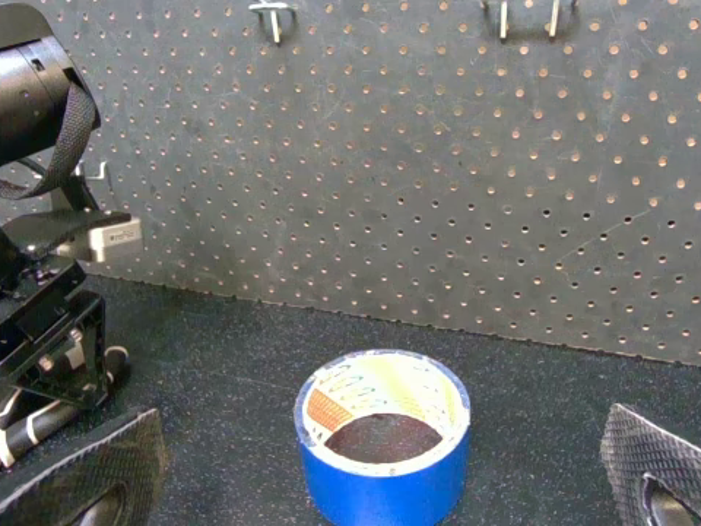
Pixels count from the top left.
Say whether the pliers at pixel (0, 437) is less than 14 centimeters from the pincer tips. Nope.
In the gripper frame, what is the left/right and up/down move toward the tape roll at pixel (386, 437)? Left by 0.2 centimeters, down by 16.2 centimeters.
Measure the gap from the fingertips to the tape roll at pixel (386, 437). 21.4 centimeters.
